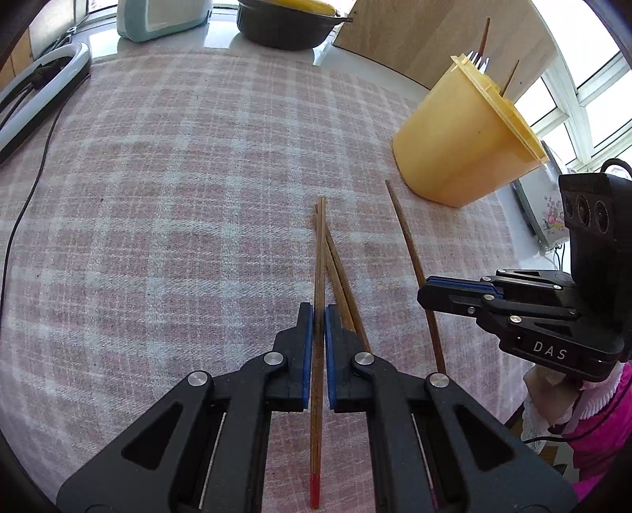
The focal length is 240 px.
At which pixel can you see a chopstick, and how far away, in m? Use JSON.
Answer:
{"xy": [319, 252], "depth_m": 0.169}

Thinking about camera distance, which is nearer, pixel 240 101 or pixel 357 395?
pixel 357 395

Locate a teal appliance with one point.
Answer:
[162,15]

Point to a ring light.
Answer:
(35, 91)

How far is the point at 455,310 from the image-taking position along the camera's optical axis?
13.1 cm

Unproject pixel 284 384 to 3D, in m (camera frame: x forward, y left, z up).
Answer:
(0.071, 0.010, -0.044)

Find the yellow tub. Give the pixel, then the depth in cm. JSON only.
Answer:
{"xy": [462, 138], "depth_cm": 16.7}

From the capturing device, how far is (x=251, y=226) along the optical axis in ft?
0.536

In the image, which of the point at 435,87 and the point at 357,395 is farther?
the point at 435,87

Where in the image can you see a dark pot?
(288, 19)

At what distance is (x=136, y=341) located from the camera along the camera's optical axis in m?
0.109

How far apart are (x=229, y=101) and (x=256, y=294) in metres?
0.184

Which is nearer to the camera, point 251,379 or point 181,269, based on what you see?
point 251,379

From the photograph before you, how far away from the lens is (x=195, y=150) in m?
0.164

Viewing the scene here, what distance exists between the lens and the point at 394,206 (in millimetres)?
225

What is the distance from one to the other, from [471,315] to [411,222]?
12.4cm

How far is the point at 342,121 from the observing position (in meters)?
0.243

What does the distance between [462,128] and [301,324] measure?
7.80 inches

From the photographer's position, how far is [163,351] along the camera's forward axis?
11.4cm

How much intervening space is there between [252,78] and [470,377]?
40.8 centimetres

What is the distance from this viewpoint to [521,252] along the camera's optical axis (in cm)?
34.7

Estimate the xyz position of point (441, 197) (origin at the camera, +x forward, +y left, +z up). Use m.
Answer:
(0.243, -0.140, 0.058)

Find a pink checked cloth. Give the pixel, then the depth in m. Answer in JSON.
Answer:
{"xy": [177, 189], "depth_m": 0.150}
